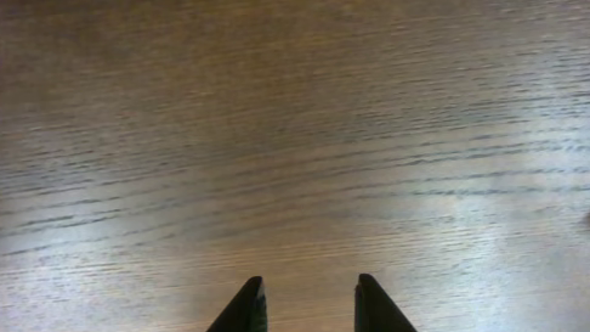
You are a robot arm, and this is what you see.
Order the spot at (15, 266) and the spot at (192, 6) by distance to the camera: which is closest?
[A] the spot at (15, 266)
[B] the spot at (192, 6)
[B]
Order the spot at (429, 287) and the spot at (414, 106) by distance to the camera: which is closest?
[A] the spot at (429, 287)
[B] the spot at (414, 106)
[B]
Order the spot at (437, 214) and the spot at (540, 48) by distance to the camera: which is closest?
[A] the spot at (540, 48)
[B] the spot at (437, 214)
[A]
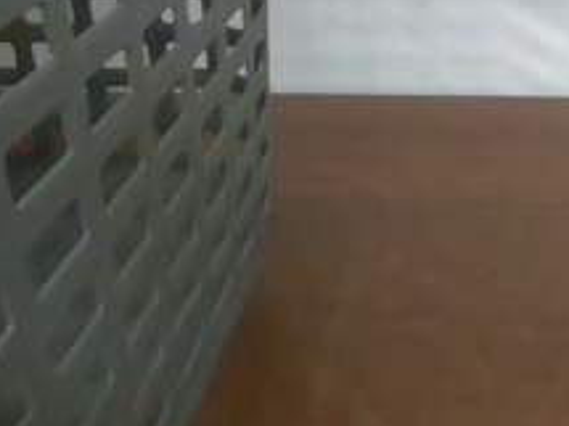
Order the spot at (271, 276) and the spot at (427, 136) by distance to the camera: which is closest?
[A] the spot at (271, 276)
[B] the spot at (427, 136)
[A]
Order the spot at (14, 125) and the spot at (332, 70) by distance to the camera: which is closest?
[A] the spot at (14, 125)
[B] the spot at (332, 70)
[A]
Order the spot at (157, 411) and the spot at (514, 17) by distance to the camera: which is closest?
[A] the spot at (514, 17)
[B] the spot at (157, 411)
[B]
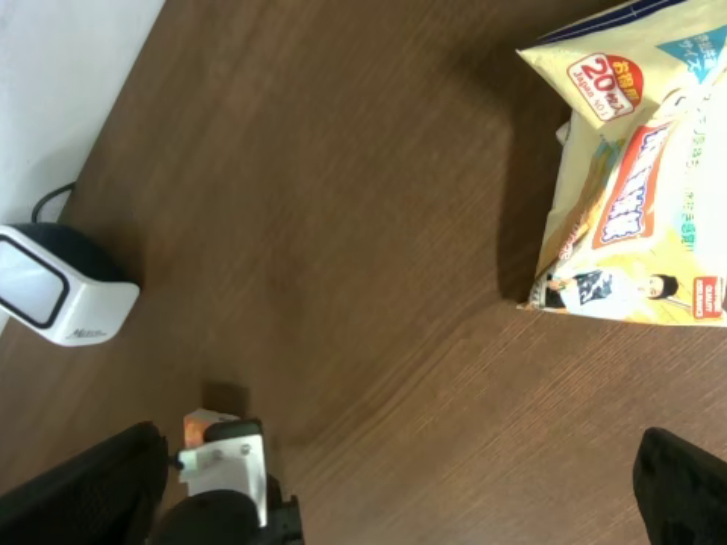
Order the spot at (465, 342) and the spot at (108, 432) by distance to the camera: which is closest?
[A] the spot at (108, 432)
[B] the spot at (465, 342)
[B]
Order the spot at (608, 149) and the spot at (379, 297) by distance to the camera: which is closest?
[A] the spot at (608, 149)
[B] the spot at (379, 297)
[A]
Order the spot at (499, 386) and the spot at (705, 35) by distance to the camera: which is closest?
[A] the spot at (499, 386)
[B] the spot at (705, 35)
[B]
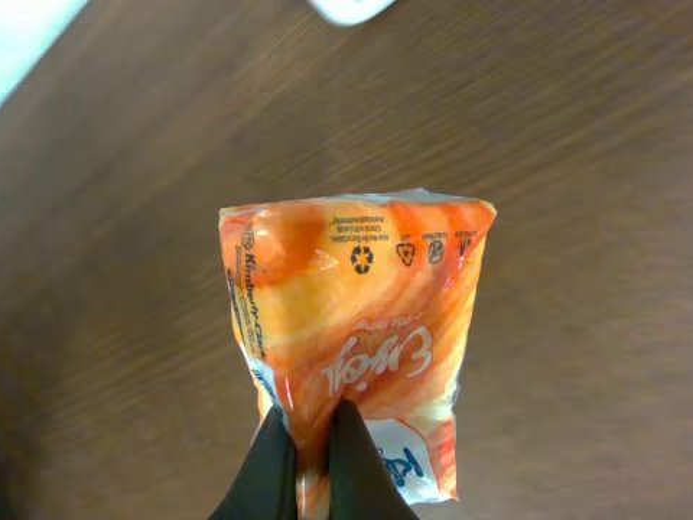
Order the spot at (402, 418) and the spot at (121, 54) by distance to the camera: which is closest?
[A] the spot at (402, 418)
[B] the spot at (121, 54)
[A]
Order the spot at (104, 374) and the spot at (308, 96) by distance to the camera: which is closest?
[A] the spot at (308, 96)
[B] the spot at (104, 374)
[A]
Order the spot at (260, 75) and the spot at (94, 51) by distance to the camera: which is closest?
[A] the spot at (260, 75)
[B] the spot at (94, 51)
[A]
